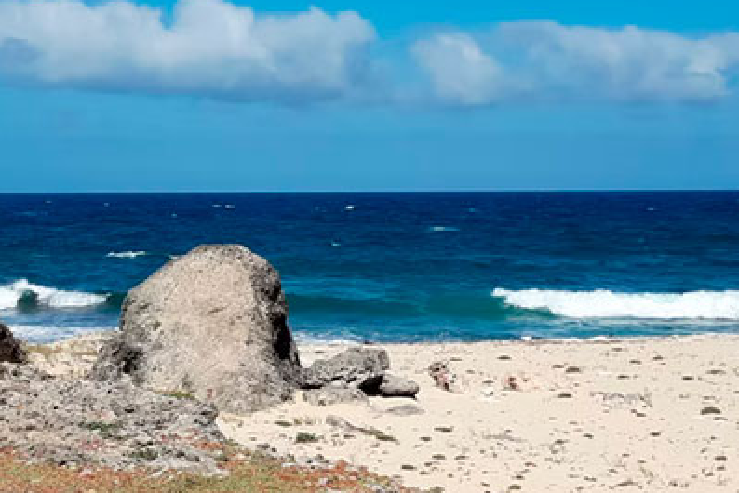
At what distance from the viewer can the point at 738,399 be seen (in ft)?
44.2

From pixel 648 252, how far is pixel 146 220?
36.4 metres

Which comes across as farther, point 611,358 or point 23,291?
point 23,291

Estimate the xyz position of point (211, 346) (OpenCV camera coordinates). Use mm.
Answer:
(-1553, 989, 12911)

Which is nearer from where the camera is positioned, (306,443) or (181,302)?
(306,443)

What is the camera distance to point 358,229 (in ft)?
209

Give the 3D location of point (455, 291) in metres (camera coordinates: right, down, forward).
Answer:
(2.20, 1.17, 34.97)

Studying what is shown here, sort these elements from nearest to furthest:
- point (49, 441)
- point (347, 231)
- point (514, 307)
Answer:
point (49, 441), point (514, 307), point (347, 231)

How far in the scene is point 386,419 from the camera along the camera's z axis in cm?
1195

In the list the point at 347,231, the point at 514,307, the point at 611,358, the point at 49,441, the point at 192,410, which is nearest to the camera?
the point at 49,441

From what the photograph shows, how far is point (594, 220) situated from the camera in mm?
74409

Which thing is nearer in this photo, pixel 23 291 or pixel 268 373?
pixel 268 373

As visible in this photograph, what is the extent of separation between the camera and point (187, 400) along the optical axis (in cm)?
1168

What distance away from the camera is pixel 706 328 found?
29047 mm

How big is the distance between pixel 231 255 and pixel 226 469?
17.5ft

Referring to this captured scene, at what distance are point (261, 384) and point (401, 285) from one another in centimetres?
2330

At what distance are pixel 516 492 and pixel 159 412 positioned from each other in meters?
3.10

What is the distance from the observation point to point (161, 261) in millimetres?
44245

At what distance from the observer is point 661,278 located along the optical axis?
3936 centimetres

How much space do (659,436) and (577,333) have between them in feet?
52.0

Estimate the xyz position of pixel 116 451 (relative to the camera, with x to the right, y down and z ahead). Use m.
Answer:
(-1.77, 1.43, 9.11)

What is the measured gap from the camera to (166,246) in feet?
174

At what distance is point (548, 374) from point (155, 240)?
42671 mm
